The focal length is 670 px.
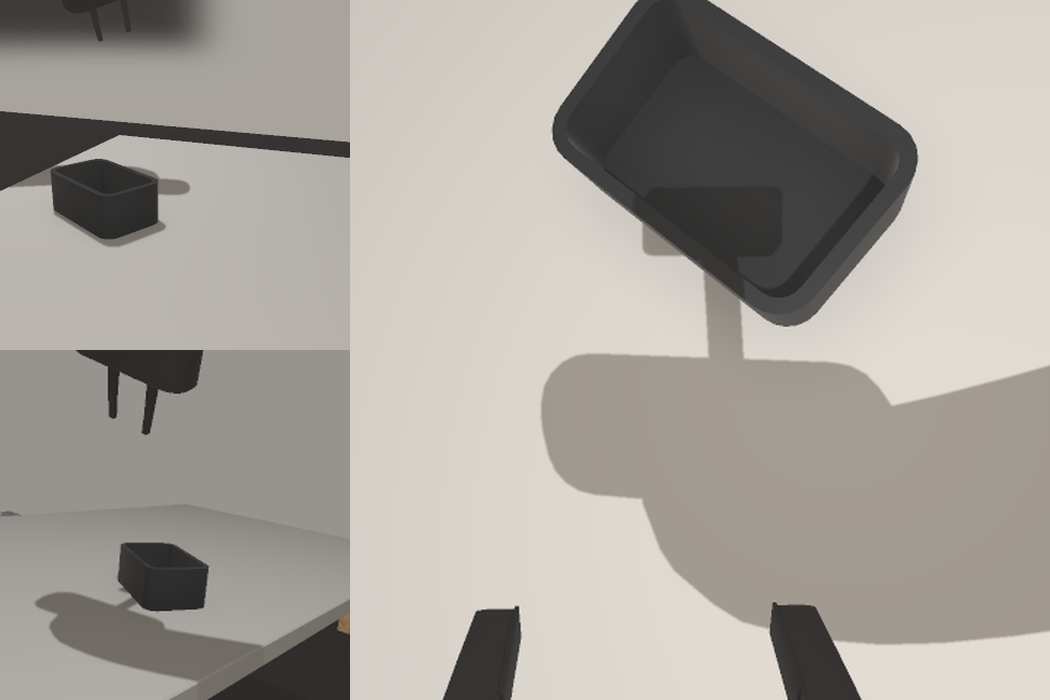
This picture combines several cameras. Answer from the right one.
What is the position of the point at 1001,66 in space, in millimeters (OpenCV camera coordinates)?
(145, -138, 345)

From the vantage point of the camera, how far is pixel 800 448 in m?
0.352

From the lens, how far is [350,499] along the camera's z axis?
1.311ft

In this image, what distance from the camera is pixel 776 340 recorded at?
35.7 cm

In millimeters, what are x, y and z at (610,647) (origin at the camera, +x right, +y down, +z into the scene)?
(-49, 163, 364)

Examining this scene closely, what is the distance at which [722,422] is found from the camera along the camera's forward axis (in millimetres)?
360

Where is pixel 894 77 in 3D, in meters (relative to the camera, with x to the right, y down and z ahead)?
(0.098, -0.138, 0.353)

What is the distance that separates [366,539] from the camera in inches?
15.59

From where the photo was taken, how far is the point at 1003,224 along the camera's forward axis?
34.0 cm

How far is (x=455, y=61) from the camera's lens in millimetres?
402

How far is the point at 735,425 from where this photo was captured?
35.8 centimetres

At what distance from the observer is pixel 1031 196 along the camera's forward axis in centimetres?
33.9

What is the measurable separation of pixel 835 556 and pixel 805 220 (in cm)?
17.1

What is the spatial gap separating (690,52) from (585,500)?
0.253m
